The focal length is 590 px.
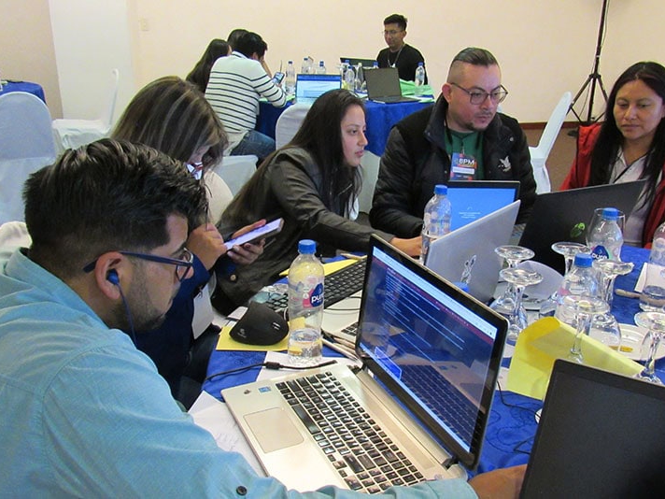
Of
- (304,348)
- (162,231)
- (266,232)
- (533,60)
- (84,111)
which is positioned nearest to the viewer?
(162,231)

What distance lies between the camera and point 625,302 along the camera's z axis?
178cm

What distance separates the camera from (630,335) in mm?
1549

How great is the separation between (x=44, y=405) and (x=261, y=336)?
0.74m

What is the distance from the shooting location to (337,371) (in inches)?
53.4

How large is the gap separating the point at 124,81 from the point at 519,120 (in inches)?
212

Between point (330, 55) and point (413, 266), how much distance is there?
6772 millimetres

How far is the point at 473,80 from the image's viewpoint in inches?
96.0

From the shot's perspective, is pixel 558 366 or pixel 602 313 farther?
pixel 602 313

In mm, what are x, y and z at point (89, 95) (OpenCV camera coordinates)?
(-2606, -1646, 6314)

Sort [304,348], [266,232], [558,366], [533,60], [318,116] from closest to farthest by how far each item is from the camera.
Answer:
[558,366] < [304,348] < [266,232] < [318,116] < [533,60]

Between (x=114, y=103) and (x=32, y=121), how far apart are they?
1.21 m

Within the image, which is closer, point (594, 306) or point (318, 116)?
point (594, 306)

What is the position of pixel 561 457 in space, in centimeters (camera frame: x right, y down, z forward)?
(33, 30, 85)

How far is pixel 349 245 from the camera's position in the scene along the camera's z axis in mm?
2090

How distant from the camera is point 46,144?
4.11 m

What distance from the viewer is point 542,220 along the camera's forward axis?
5.69ft

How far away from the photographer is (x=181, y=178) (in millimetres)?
1002

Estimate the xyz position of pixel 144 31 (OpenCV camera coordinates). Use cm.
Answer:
(-214, -249, 671)

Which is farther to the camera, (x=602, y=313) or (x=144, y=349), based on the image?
(x=144, y=349)

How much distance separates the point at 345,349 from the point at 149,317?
0.58 meters

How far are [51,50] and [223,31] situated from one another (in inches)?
77.3

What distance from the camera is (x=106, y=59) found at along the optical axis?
616 cm
